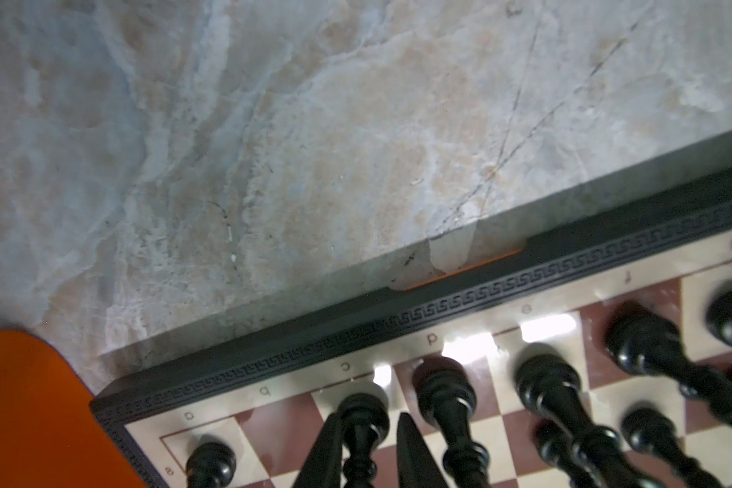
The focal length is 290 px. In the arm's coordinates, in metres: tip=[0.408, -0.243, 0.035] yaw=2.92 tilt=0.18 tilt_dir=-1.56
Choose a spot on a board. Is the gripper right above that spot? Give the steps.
Board: pixel (699, 239)
Going straight down, the gripper lands at: (365, 427)
Error right in the picture ≈ 0.098 m
Error up in the picture ≈ 0.058 m
Picture right, in the arm's axes = (cos(yaw), sin(yaw)) = (cos(2.92), sin(2.92)) = (-0.976, 0.220)
Picture up, in the arm's axes = (-sin(yaw), cos(yaw)) = (-0.220, -0.976)
Move = error right × picture right + error up × picture up = 0.098 × (-0.976, 0.220) + 0.058 × (-0.220, -0.976) = (-0.108, -0.035) m
Goal = tip + move = (0.408, -0.243) + (-0.108, -0.035) = (0.300, -0.278) m
Distance to move = √((-0.108)² + (-0.035)²) = 0.114 m
Lined up (within 0.02 m)? 0.114 ≥ 0.02, so no
